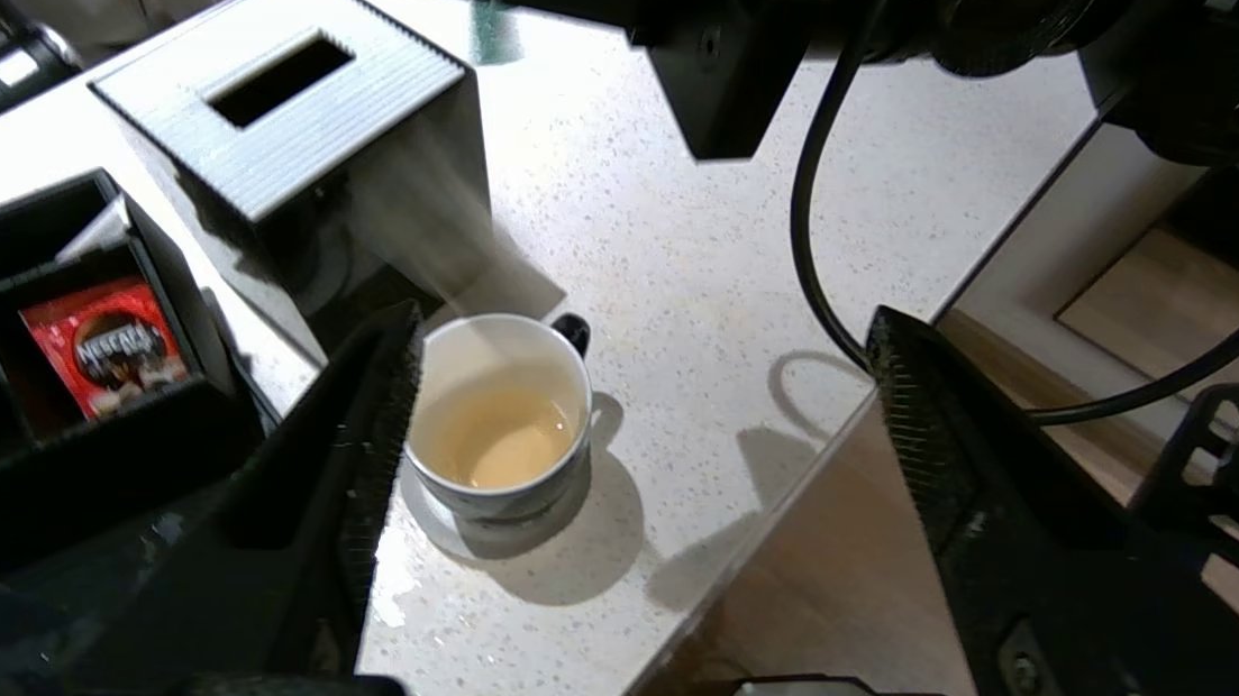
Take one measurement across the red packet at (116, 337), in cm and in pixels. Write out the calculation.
True size ≈ 6.1 cm
Edge pixels: (54, 368), (161, 316)
Size in the image = √((161 − 54)² + (368 − 316)²) = 119 px
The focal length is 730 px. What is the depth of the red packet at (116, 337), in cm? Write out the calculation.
Distance from the camera = focal length × true size ÷ size in the image = 730 × 6.1 ÷ 119 = 37.4 cm
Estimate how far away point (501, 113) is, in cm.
55.5
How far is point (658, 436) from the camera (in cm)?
43.1
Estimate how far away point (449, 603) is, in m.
0.382
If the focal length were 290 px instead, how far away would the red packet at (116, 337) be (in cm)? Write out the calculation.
Distance from the camera = focal length × true size ÷ size in the image = 290 × 6.1 ÷ 119 = 14.9 cm
